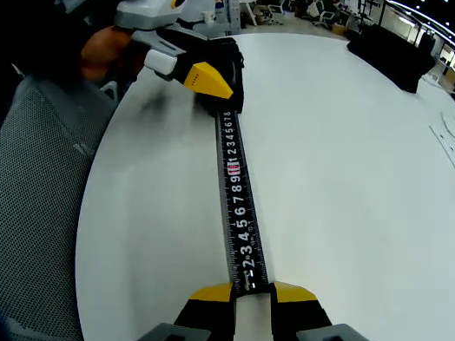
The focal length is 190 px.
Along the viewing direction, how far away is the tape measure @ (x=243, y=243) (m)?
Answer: 0.124
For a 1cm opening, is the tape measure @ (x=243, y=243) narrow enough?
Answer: Nope.
